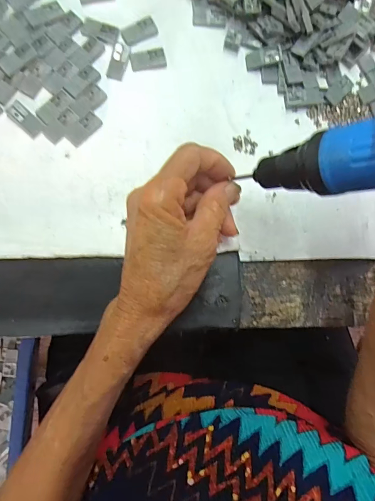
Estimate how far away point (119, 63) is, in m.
0.278
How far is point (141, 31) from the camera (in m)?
0.282
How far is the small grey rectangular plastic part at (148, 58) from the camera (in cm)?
28.3
